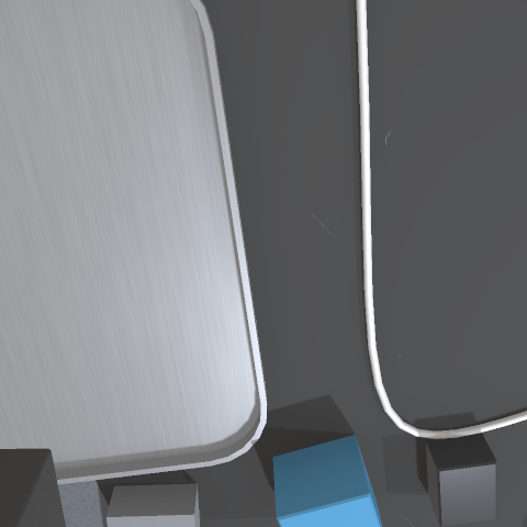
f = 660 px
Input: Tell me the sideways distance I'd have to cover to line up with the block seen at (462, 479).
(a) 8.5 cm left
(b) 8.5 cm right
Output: b
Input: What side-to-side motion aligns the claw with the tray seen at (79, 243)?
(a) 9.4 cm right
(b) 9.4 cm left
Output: b
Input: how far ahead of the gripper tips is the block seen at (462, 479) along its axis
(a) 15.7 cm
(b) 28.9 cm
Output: a
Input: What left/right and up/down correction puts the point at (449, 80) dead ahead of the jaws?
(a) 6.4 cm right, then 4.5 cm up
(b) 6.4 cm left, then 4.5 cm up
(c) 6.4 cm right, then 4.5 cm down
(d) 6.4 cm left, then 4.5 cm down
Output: a
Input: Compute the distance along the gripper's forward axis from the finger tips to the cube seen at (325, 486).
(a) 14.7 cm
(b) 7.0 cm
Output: a
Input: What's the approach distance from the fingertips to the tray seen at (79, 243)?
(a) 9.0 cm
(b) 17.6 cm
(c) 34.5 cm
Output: b
